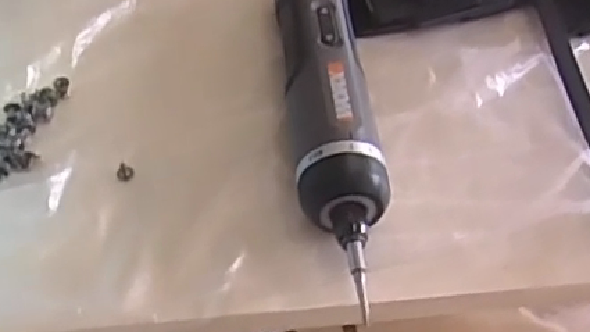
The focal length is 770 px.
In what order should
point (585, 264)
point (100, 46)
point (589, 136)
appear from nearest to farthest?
1. point (585, 264)
2. point (589, 136)
3. point (100, 46)

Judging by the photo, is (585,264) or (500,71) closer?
(585,264)

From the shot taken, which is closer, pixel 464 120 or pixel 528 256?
pixel 528 256

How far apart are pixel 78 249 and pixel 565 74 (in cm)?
24.4

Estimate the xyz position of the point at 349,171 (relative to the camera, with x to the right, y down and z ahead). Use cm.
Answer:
(2.2, 0.2, 30.9)

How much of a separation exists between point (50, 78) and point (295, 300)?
164 mm

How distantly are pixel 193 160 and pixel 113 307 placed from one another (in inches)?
3.22

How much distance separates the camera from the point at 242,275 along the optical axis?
0.308 meters

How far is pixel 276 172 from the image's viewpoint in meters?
0.344

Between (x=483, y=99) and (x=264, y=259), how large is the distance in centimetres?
13.6

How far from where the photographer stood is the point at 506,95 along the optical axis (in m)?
0.370

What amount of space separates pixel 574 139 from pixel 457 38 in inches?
3.28

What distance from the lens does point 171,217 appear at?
1.072 feet

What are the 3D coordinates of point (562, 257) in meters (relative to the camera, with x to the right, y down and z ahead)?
(0.111, 0.038, 0.317)

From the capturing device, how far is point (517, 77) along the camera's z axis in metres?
0.379

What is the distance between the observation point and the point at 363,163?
1.014 ft

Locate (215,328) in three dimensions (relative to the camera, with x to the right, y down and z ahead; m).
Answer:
(-0.031, 0.063, 0.296)

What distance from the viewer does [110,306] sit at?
0.296 m

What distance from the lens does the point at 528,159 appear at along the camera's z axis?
0.350 m

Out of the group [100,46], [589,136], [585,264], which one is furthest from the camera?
[100,46]

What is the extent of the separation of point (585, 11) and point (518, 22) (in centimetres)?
3.7

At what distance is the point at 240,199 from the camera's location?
33.5 centimetres
